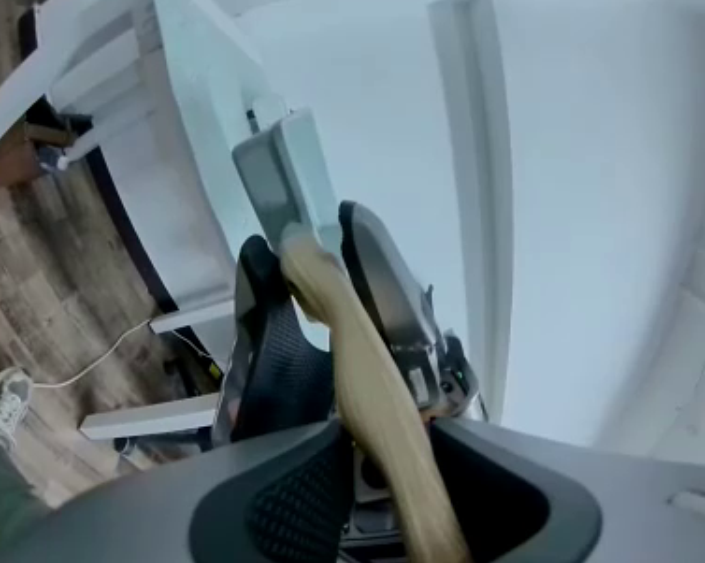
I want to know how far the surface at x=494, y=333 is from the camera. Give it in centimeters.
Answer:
133.0 cm
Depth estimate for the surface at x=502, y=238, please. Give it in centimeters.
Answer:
101.8 cm
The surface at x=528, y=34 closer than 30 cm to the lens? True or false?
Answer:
false
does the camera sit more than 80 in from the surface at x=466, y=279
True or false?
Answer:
false
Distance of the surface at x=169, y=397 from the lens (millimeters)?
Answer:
996 mm
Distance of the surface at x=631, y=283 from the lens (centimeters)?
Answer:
112.4 cm
